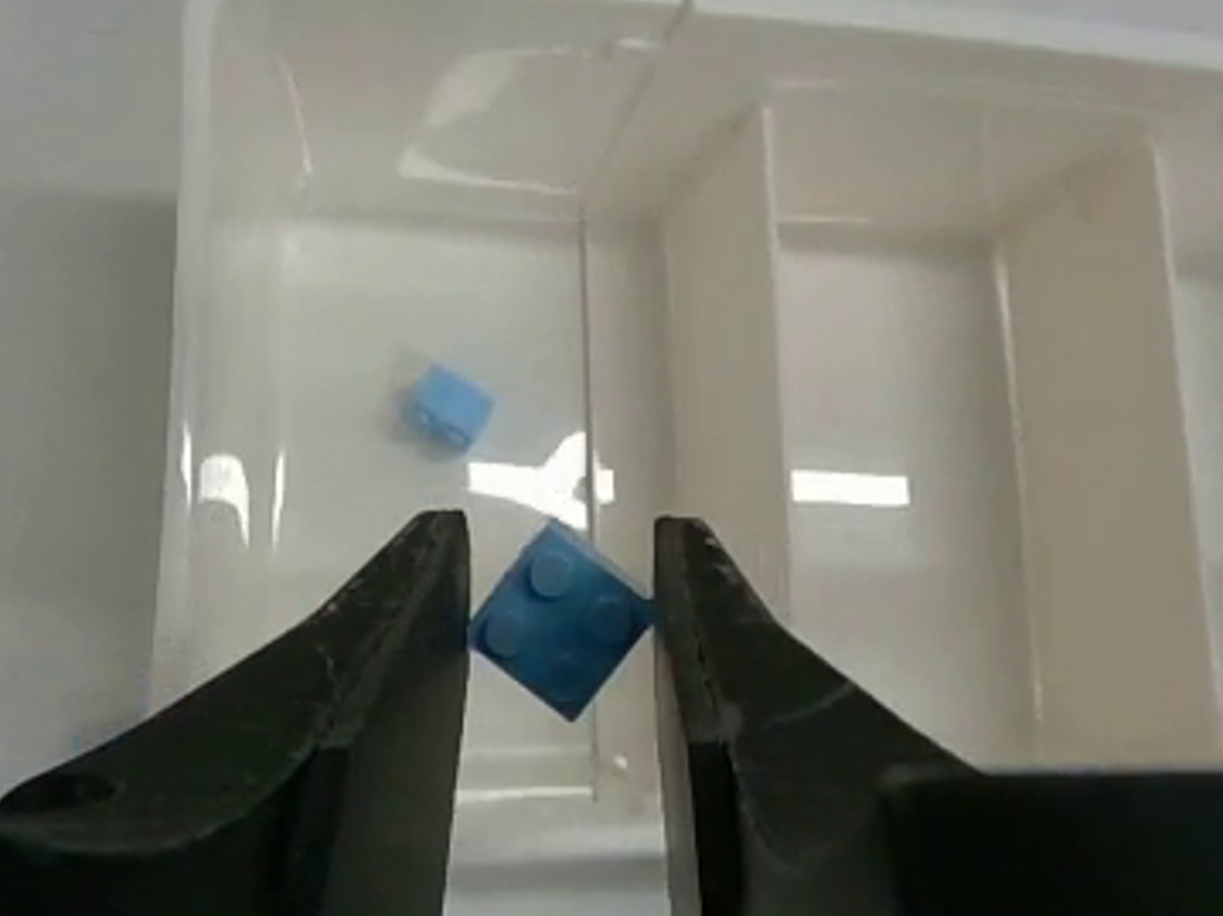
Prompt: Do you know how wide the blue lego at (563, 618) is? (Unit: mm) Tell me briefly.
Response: 16 millimeters, roughly.

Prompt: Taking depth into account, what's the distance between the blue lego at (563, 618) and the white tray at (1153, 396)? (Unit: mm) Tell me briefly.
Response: About 166 millimeters.

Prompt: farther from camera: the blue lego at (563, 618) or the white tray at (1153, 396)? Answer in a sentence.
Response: The white tray lies farther out.

